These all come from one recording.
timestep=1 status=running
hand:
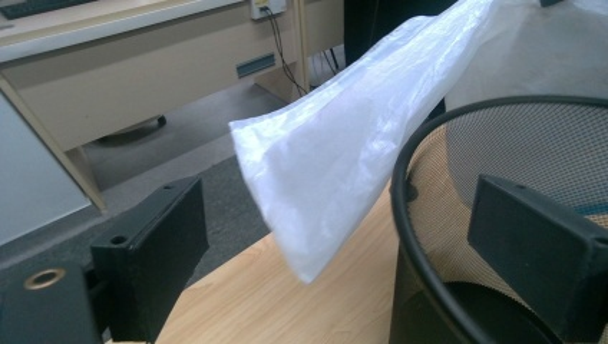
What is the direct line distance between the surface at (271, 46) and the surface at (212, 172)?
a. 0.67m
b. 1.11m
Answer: a
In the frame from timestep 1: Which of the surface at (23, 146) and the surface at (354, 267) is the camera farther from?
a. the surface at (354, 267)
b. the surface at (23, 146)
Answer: b
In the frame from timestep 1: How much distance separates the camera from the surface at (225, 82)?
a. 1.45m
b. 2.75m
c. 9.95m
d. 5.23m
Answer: a
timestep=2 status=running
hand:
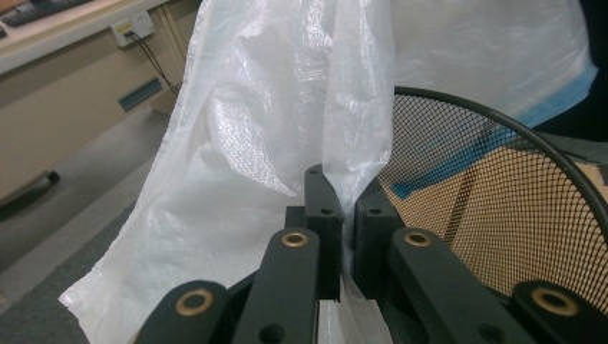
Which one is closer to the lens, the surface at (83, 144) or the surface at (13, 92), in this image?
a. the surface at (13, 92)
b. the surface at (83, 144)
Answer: a
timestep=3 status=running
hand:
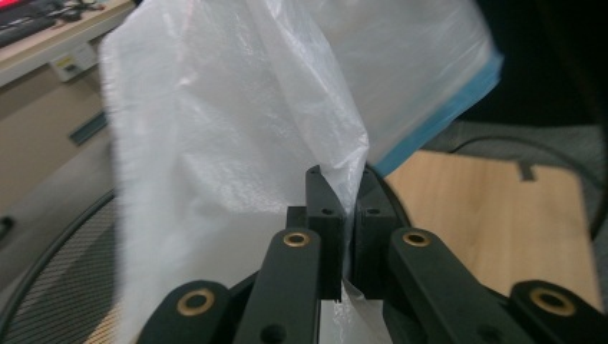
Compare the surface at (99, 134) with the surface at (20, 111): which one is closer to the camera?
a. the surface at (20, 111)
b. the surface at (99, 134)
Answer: a
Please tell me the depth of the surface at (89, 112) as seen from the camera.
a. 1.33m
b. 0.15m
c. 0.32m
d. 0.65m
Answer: a
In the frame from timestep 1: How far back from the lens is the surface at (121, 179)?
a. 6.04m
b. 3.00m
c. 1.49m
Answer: c
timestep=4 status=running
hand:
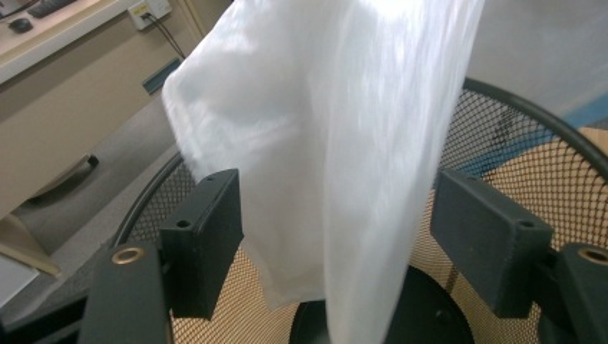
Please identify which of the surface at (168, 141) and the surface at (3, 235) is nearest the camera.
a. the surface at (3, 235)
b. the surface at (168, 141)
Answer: a
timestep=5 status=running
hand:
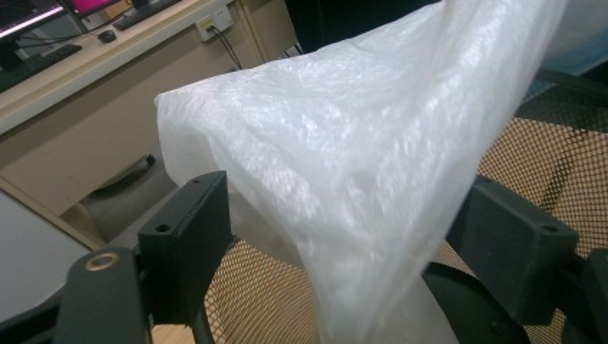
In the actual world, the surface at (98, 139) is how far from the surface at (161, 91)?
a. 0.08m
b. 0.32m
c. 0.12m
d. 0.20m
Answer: b
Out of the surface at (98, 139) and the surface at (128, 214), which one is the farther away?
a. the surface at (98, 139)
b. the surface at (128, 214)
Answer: b
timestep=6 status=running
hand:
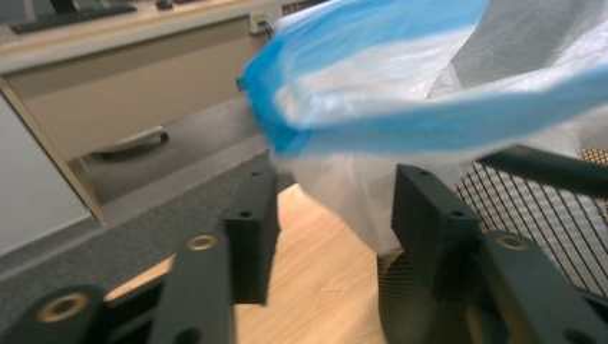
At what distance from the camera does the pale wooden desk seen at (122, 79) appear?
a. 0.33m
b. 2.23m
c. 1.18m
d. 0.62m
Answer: c
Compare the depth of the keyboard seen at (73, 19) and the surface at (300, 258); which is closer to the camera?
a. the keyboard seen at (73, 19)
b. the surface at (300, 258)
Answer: b
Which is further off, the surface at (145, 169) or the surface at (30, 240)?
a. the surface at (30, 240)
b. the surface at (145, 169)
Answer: b
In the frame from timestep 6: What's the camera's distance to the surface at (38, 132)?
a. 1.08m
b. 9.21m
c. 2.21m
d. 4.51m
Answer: a
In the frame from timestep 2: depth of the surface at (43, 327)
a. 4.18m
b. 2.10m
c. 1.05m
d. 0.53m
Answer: c
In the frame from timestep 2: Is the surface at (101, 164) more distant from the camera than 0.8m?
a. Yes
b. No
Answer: a
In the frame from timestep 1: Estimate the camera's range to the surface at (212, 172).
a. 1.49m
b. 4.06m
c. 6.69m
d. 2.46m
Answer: a
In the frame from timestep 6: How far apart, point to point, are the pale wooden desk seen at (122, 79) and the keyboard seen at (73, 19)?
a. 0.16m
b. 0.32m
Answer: b
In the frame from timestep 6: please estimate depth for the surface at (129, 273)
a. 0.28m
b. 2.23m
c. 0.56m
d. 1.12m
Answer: d
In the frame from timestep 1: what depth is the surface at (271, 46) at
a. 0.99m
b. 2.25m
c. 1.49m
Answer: c
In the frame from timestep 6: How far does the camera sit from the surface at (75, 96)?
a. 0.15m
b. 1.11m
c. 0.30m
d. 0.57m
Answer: b
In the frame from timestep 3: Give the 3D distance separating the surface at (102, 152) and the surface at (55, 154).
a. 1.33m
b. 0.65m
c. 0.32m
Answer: b
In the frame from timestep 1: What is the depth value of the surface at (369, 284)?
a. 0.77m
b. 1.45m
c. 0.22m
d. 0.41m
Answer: d
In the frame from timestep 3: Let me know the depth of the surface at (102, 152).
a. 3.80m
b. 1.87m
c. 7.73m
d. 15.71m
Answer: b
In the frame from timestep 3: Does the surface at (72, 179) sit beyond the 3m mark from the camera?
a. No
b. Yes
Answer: a
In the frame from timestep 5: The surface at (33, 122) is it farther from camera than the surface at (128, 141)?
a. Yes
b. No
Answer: b
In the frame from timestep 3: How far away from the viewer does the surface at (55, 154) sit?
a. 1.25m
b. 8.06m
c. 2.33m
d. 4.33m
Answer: a
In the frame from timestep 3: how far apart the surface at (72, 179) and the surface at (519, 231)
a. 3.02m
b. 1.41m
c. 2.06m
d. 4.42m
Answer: c
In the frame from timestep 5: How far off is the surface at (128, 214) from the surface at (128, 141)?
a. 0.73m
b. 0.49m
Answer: b
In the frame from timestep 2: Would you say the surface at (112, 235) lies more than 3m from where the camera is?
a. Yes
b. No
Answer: b
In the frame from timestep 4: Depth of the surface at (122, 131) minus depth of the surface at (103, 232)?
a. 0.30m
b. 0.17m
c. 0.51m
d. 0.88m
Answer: c
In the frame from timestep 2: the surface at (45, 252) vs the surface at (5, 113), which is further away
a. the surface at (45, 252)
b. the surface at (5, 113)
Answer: a
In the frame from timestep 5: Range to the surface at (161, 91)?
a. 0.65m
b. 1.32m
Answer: b
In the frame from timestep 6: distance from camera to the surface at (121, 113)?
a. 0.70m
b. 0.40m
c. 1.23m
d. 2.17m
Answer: c
